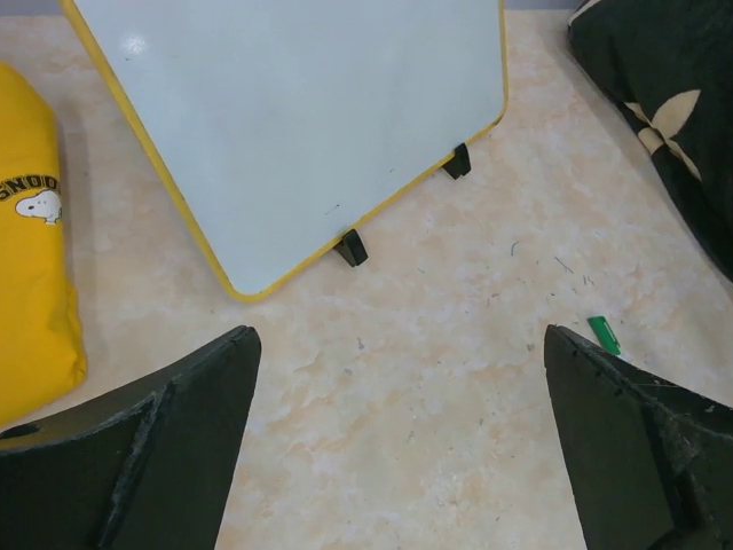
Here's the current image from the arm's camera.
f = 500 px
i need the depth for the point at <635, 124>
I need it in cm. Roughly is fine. The camera is 60 cm from the point at <635, 124>.
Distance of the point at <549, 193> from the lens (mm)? Roughly 525 mm from the viewpoint.
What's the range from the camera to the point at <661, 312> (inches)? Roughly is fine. 19 in from the camera.
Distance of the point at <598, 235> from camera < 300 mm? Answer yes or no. no
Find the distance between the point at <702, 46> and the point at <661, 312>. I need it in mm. It comes to 281 mm.
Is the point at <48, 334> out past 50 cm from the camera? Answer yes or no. no
